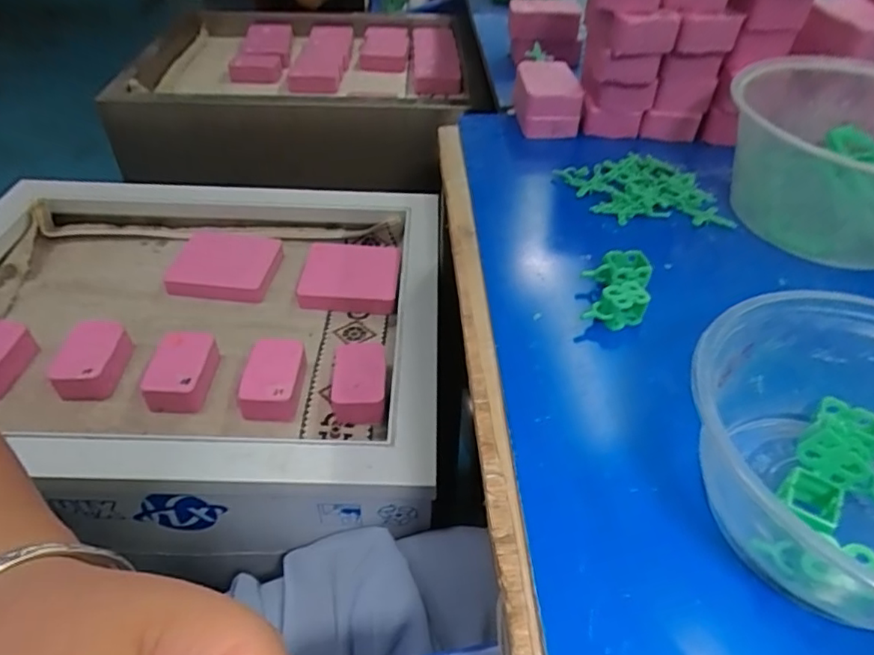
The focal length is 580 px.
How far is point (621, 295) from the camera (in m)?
0.314
